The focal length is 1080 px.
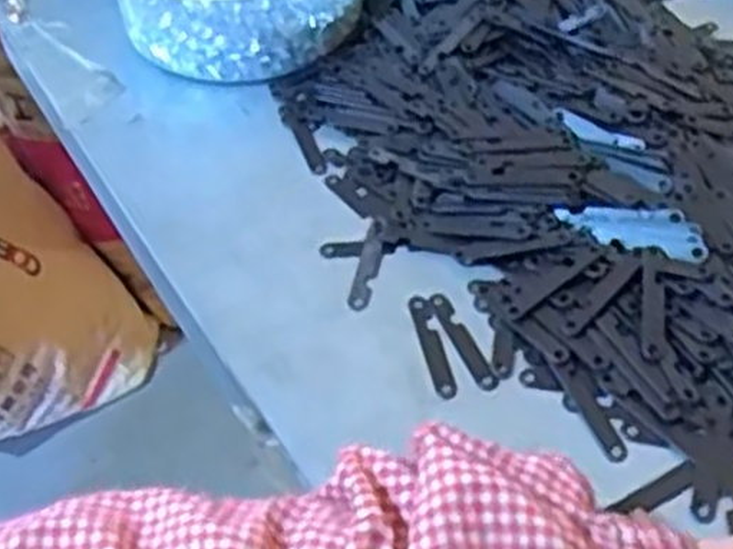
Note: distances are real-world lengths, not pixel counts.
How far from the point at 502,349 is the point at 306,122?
0.170m

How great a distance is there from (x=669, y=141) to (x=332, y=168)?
0.531 ft

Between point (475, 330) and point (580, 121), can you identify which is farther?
point (580, 121)

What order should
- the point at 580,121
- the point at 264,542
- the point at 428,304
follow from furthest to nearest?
the point at 580,121, the point at 428,304, the point at 264,542

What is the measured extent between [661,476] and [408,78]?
0.799ft

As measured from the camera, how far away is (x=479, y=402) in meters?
0.444

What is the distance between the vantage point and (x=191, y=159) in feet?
1.796

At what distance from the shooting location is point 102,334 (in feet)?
4.618

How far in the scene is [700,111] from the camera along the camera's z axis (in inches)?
20.88

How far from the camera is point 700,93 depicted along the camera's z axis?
0.537 metres

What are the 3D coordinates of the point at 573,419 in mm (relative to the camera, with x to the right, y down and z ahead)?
(80, 55, 439)

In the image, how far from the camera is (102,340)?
4.638ft

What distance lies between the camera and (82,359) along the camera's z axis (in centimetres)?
141.5

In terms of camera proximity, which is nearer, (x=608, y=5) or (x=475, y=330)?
(x=475, y=330)

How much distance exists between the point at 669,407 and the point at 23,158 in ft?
4.032

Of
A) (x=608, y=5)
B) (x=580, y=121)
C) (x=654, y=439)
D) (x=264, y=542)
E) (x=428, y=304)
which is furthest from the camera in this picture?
(x=608, y=5)

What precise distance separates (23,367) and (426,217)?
3.152ft

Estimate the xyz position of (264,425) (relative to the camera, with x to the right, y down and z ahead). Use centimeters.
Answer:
(-4.1, 5.9, 44.4)

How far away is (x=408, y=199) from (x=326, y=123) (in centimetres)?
7.2

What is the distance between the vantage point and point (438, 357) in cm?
45.8

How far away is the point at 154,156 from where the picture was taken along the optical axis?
21.70 inches

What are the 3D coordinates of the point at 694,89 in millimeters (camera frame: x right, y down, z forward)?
(163, -93, 538)

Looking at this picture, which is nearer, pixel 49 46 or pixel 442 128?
pixel 442 128
